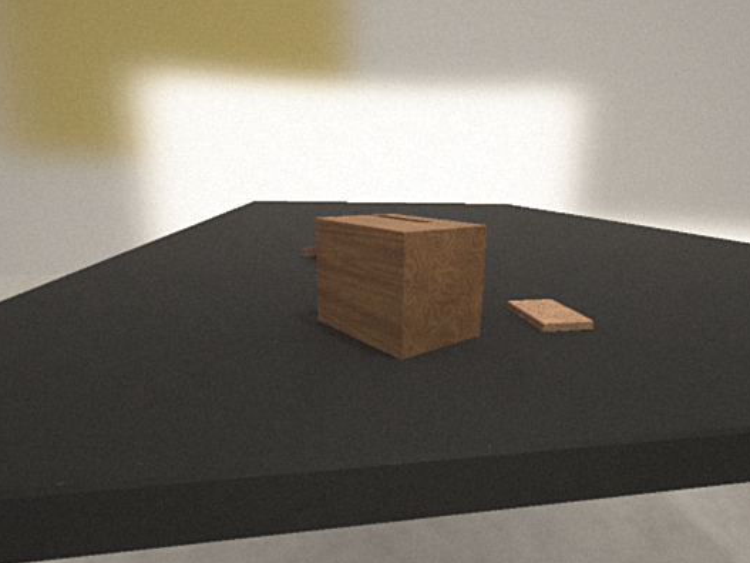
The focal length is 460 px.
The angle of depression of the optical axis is 13°.
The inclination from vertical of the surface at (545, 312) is 89°.
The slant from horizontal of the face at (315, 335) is 0°.
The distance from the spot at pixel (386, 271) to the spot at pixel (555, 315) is 14 cm.
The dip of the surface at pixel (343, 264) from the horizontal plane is 90°.
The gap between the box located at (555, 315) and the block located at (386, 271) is 5 cm.
